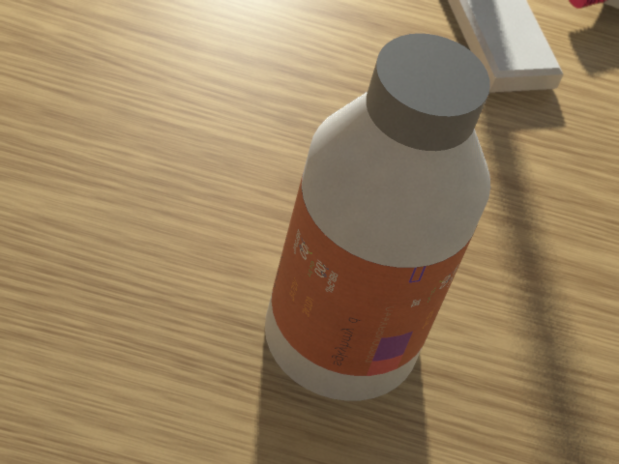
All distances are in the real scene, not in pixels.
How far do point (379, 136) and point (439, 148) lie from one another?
0.016m

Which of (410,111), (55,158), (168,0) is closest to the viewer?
(410,111)

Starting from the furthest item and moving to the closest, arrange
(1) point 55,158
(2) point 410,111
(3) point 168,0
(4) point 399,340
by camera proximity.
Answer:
1. (3) point 168,0
2. (1) point 55,158
3. (4) point 399,340
4. (2) point 410,111

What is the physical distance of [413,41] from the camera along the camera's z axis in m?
0.323

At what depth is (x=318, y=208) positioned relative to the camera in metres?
0.338

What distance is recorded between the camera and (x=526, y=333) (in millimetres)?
422

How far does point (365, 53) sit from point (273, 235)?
10.5 centimetres

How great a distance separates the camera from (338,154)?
0.331m

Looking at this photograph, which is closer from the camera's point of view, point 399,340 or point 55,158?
point 399,340

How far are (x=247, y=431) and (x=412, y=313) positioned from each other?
0.214ft

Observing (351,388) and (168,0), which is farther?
(168,0)

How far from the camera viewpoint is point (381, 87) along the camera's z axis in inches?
12.29

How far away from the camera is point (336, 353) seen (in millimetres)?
373

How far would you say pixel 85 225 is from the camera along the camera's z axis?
0.418m

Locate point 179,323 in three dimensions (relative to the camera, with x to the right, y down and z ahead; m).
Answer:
(-0.042, 0.030, 0.400)

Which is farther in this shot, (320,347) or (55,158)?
(55,158)

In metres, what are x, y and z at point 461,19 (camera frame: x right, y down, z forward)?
(0.063, -0.088, 0.511)

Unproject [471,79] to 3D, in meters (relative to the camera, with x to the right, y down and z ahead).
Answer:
(0.042, -0.039, 0.318)

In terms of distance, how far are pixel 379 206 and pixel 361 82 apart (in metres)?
0.167

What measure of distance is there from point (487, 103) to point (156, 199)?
0.471 feet

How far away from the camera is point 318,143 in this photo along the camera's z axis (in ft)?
1.117

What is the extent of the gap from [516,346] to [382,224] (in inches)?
4.40

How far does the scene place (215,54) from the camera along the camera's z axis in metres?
0.481
